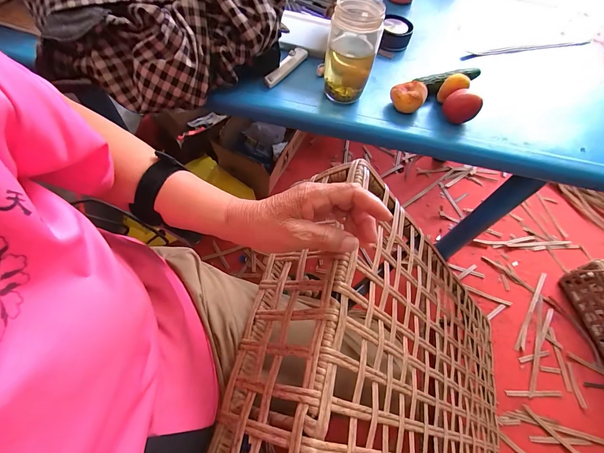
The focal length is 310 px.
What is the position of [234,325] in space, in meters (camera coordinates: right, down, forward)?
(-0.083, 0.121, 0.377)

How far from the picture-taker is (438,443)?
1.381 ft

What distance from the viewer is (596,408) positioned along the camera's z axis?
76.2cm

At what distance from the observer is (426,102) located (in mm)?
549

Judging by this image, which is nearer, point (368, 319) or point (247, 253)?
point (368, 319)

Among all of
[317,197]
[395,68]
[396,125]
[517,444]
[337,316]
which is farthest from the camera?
[517,444]

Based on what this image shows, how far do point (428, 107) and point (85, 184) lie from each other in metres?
0.528

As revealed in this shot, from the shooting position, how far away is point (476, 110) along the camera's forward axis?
1.639ft

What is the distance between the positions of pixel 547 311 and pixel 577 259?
0.778ft

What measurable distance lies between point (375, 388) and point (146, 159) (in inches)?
13.09

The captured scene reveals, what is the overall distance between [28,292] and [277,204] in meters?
0.178

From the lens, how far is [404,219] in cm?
48.1

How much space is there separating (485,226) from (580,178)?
10.24 inches

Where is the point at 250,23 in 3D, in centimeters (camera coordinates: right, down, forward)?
(-7.1, -28.2, 42.9)

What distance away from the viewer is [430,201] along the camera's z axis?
40.90 inches

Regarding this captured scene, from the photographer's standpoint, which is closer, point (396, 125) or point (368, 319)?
point (368, 319)

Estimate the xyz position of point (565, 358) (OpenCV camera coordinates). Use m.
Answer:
(0.697, 0.349, 0.817)

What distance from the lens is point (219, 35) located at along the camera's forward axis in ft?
1.442

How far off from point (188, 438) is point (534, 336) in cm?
93.2

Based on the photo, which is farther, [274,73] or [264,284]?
[274,73]

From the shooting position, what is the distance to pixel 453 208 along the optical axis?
103.9cm

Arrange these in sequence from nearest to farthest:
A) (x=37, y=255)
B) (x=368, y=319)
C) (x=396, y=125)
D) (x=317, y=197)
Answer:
(x=37, y=255) → (x=317, y=197) → (x=368, y=319) → (x=396, y=125)

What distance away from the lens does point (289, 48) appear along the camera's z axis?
56.6cm
